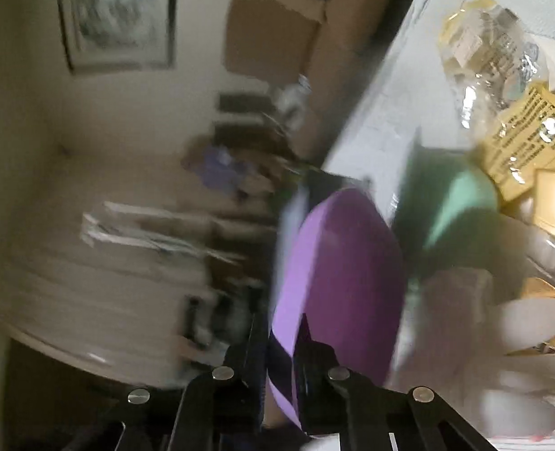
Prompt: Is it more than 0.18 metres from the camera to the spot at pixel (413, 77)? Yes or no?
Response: Yes

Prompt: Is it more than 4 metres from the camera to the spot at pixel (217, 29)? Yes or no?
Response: No

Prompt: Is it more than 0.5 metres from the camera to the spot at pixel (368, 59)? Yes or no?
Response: Yes

